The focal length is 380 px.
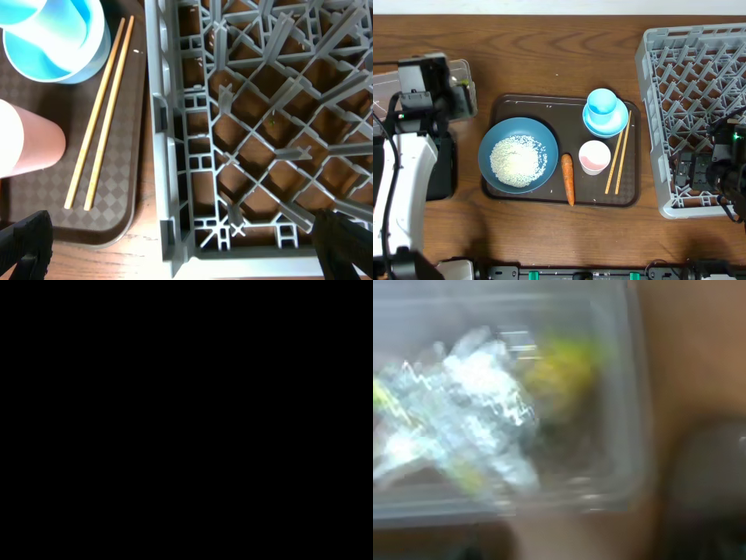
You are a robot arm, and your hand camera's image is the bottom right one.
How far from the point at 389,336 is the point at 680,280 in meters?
0.234

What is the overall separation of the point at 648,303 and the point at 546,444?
141 millimetres

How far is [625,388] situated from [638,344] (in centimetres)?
3.8

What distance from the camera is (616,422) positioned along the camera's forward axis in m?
0.279

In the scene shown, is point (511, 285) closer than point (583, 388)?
No

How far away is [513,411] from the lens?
0.274m

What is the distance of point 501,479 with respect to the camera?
0.270m

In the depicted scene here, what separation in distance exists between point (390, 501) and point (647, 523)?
0.179m

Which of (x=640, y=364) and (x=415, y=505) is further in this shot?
(x=640, y=364)

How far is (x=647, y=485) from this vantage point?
0.268 metres

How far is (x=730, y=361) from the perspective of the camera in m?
0.287

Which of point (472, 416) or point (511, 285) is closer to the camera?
point (472, 416)

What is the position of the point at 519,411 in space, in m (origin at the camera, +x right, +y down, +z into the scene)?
(-0.028, -0.006, 0.274)

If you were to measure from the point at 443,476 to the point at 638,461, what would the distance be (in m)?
0.139

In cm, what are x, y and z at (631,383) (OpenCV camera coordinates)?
(5.6, -2.8, 28.6)

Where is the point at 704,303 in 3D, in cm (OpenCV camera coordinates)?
(11.9, -9.5, 30.0)

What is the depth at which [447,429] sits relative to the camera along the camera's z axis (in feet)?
0.902

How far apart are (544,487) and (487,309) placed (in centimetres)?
14.5

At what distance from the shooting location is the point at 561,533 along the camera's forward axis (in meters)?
0.263

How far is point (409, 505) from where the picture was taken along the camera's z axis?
269 mm

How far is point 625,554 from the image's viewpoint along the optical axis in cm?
25.7
